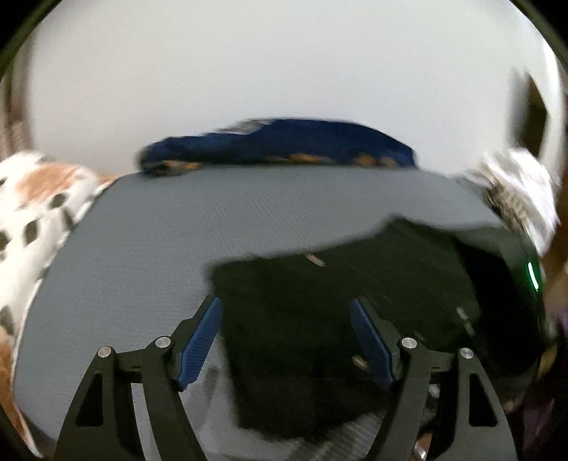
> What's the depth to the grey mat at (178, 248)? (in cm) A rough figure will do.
28 centimetres.
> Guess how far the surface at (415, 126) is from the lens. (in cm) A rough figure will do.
63 centimetres.
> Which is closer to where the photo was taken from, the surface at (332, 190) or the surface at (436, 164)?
The surface at (332, 190).
